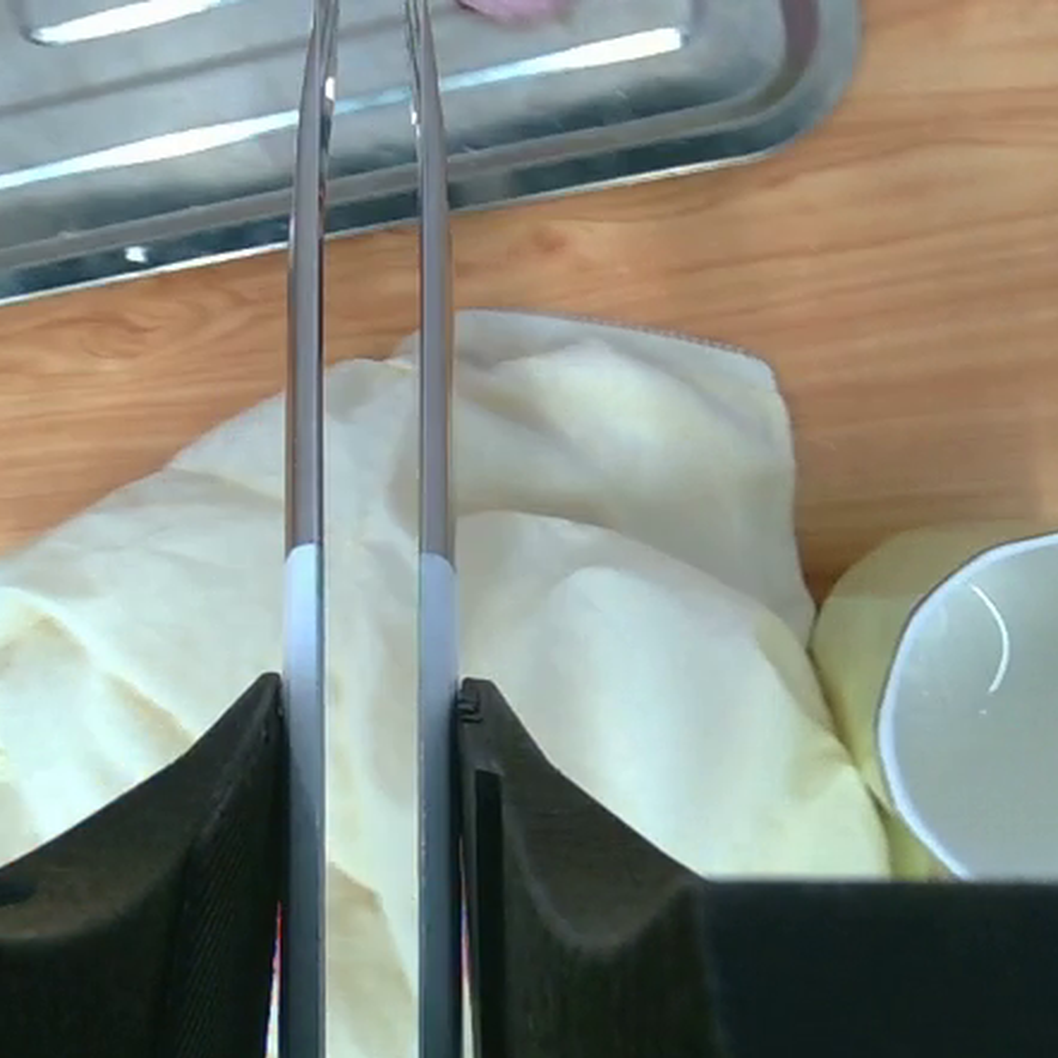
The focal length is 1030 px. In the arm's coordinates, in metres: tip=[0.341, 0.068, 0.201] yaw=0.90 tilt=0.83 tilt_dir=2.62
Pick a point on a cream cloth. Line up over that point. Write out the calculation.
Cream cloth: at (623, 467)
Spot straight below the gripper: (471, 628)
Error right in the picture: about 0.038 m
Error up in the picture: about 0.042 m
Picture right, in the arm's axes = (cos(yaw), sin(yaw)) = (cos(0.90), sin(0.90)) = (0.622, 0.783)
Picture up, in the arm's axes = (-sin(yaw), cos(yaw)) = (-0.783, 0.622)
Move = error right * picture right + error up * picture up = 0.038 * (0.622, 0.783) + 0.042 * (-0.783, 0.622) = (-0.009, 0.056) m
Goal = tip + move = (0.341, 0.068) + (-0.009, 0.056) = (0.332, 0.124) m
Distance to move = sqrt((-0.009)^2 + 0.056^2) = 0.057 m
Lined up already (within 0.02 m)? 0.057 >= 0.02, so no
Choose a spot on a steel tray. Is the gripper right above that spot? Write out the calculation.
Steel tray: at (39, 142)
Spot straight below the gripper: (471, 628)
Error right in the picture: about -0.157 m
Error up in the picture: about 0.155 m
Picture right, in the arm's axes = (cos(yaw), sin(yaw)) = (cos(0.90), sin(0.90)) = (0.622, 0.783)
Picture up, in the arm's axes = (-sin(yaw), cos(yaw)) = (-0.783, 0.622)
Move = error right * picture right + error up * picture up = -0.157 * (0.622, 0.783) + 0.155 * (-0.783, 0.622) = (-0.219, -0.027) m
Goal = tip + move = (0.341, 0.068) + (-0.219, -0.027) = (0.122, 0.041) m
Distance to move = sqrt((-0.219)^2 + (-0.027)^2) = 0.221 m
Lined up (within 0.02 m)? 0.221 >= 0.02, so no
